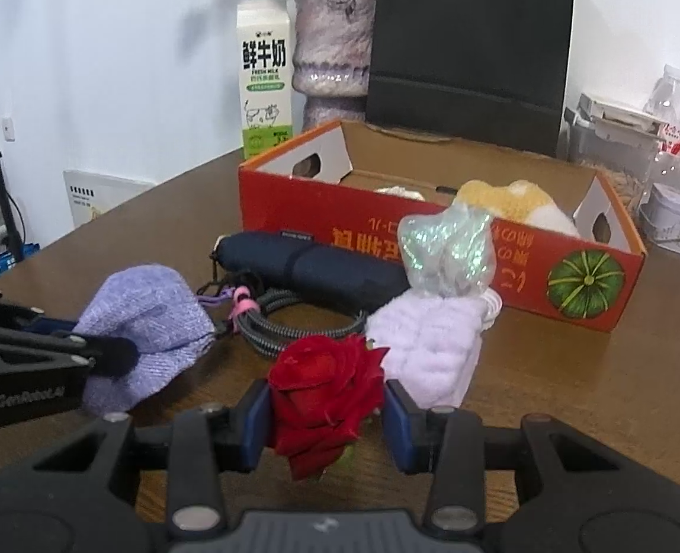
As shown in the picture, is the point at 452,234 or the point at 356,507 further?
the point at 452,234

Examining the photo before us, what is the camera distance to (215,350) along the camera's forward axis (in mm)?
270

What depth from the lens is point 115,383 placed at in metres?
0.185

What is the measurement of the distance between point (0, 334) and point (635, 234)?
38.6 centimetres

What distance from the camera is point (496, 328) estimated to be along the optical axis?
29.7cm

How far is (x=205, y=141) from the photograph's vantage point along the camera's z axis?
2.761 feet

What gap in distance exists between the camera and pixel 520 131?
1.582 ft

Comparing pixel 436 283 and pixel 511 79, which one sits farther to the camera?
pixel 511 79

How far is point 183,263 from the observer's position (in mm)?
361

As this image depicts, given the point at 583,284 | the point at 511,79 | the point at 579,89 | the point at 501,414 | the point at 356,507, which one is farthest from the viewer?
the point at 579,89

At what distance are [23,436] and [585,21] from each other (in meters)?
0.744

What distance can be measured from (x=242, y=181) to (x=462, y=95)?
31.1cm

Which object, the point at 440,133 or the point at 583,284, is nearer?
the point at 583,284

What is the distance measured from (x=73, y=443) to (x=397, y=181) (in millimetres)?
506

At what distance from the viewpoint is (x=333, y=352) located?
14.0 cm

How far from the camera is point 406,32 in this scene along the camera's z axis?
494 millimetres

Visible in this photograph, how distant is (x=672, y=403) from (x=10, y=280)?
0.553m

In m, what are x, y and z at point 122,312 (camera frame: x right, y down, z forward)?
(-0.105, 0.017, 0.194)

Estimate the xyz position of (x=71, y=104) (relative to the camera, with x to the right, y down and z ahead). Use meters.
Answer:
(-0.716, -0.467, 0.959)

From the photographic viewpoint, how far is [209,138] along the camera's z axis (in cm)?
83.4

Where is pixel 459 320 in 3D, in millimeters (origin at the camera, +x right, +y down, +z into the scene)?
(66, 24, 236)

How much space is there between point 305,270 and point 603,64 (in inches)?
20.98

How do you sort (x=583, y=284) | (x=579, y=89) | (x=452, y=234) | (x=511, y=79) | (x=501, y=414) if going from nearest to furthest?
(x=501, y=414)
(x=452, y=234)
(x=583, y=284)
(x=511, y=79)
(x=579, y=89)
